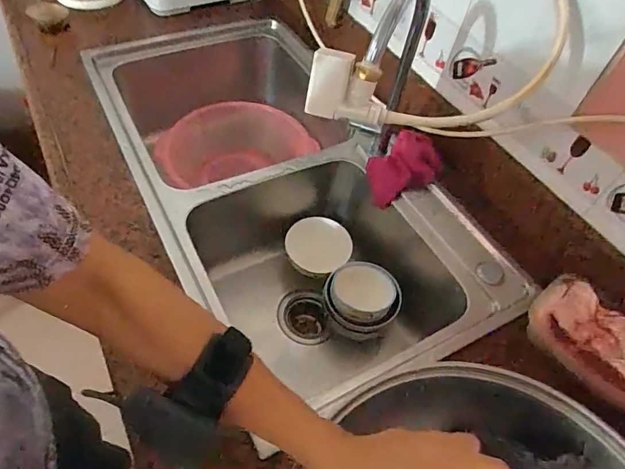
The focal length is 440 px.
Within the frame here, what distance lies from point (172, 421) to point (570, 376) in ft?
1.48

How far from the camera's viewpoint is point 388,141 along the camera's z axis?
2.425 ft

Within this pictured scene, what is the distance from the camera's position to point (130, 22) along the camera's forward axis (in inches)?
39.74

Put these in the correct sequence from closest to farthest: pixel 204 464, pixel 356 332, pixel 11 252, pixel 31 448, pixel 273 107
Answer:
pixel 11 252
pixel 31 448
pixel 204 464
pixel 356 332
pixel 273 107

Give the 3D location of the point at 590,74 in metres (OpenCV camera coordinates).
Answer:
(0.331, -0.191, 0.544)

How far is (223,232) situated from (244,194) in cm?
7.8

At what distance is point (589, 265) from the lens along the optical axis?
0.58m

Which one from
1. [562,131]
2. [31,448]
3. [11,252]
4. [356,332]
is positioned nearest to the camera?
[11,252]

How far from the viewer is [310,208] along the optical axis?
2.601 feet

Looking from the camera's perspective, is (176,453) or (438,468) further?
(176,453)

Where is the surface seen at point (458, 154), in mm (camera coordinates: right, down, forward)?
(228, -126, 706)

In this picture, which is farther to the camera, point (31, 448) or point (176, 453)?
point (176, 453)

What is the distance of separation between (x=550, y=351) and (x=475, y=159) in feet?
0.99

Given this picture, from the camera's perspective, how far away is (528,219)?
65.0 cm

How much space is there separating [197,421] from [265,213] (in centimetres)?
39.6

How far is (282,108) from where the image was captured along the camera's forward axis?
39.33 inches

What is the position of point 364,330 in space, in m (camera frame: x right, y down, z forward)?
(0.079, 0.149, 0.683)

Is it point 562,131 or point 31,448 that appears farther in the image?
point 562,131

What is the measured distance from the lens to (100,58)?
805 mm

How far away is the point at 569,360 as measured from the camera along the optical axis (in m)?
0.52

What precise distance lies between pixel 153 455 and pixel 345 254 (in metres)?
0.43

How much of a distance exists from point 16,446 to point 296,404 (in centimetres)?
22.1

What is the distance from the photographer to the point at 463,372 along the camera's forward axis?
16.72 inches
